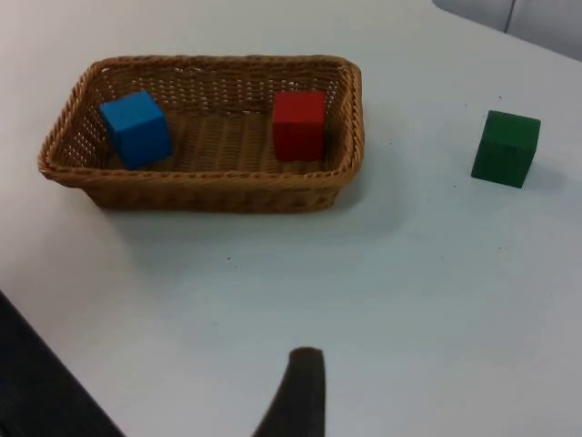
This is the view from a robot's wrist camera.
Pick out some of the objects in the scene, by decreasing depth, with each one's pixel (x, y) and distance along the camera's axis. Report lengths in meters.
brown wicker basket: [217, 110], 0.627 m
blue cube: [137, 129], 0.539 m
red cube: [298, 117], 0.532 m
green cube: [506, 150], 0.527 m

